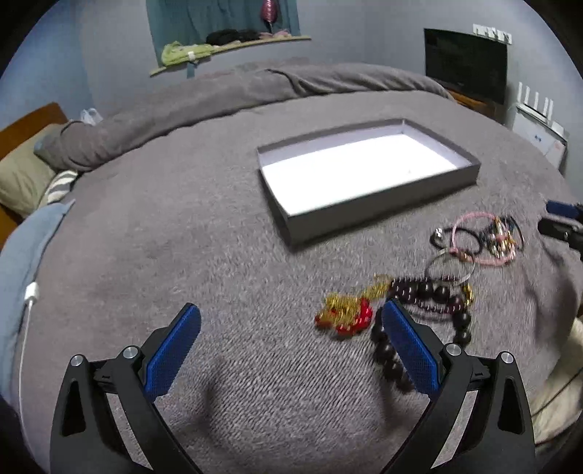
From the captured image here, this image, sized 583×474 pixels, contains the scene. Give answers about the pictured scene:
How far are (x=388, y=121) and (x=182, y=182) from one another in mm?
391

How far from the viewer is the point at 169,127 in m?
0.613

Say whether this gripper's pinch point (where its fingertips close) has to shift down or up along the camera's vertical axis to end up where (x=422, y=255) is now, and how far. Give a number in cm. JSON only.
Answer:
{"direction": "up", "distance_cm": 2.1}

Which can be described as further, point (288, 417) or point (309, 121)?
point (309, 121)

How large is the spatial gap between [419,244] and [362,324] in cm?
10.5

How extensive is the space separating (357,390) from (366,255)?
0.385ft

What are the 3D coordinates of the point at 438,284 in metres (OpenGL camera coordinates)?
(0.125, -0.037, -0.159)

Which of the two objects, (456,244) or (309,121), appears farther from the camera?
(309,121)

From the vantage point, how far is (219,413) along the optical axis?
113 millimetres

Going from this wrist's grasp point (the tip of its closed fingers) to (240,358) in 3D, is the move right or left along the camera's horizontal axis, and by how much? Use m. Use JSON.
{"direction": "left", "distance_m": 0.036}

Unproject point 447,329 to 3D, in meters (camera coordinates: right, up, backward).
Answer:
(0.118, -0.067, -0.130)

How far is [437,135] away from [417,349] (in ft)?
1.213

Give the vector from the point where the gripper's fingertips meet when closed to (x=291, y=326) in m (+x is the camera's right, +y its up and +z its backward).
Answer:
(0.000, -0.028, -0.028)

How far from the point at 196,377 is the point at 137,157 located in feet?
2.189

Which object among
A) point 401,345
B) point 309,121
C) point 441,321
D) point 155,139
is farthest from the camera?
point 155,139

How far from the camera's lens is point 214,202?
0.295 metres

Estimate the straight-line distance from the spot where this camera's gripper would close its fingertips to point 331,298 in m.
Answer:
0.050

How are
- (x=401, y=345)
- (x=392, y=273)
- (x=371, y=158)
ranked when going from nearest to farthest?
(x=401, y=345), (x=392, y=273), (x=371, y=158)

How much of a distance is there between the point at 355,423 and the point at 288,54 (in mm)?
2555

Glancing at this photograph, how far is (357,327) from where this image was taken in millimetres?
141

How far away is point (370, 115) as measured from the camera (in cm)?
47.3

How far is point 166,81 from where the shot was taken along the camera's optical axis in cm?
146.9

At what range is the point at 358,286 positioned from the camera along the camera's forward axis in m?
0.174

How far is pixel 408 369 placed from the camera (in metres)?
0.076

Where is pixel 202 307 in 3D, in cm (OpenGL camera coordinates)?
(-7.9, -5.9, -18.0)

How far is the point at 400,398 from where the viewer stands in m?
0.106
